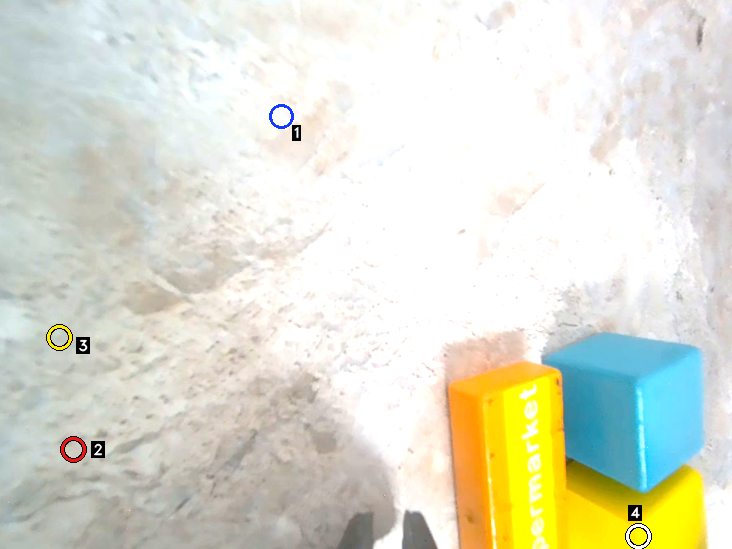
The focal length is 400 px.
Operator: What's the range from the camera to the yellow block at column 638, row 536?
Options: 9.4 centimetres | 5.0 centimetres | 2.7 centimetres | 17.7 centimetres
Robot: 9.4 centimetres
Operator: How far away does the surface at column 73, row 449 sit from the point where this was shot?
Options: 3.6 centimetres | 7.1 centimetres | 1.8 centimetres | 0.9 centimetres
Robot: 7.1 centimetres
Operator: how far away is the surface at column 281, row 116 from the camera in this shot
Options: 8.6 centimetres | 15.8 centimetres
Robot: 8.6 centimetres
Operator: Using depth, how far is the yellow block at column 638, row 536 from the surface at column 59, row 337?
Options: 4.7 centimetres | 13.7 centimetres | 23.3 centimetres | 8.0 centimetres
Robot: 13.7 centimetres
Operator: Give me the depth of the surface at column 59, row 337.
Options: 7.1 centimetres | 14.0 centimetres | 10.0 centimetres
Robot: 7.1 centimetres
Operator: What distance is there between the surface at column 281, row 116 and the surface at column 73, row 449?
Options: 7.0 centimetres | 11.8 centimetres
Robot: 7.0 centimetres
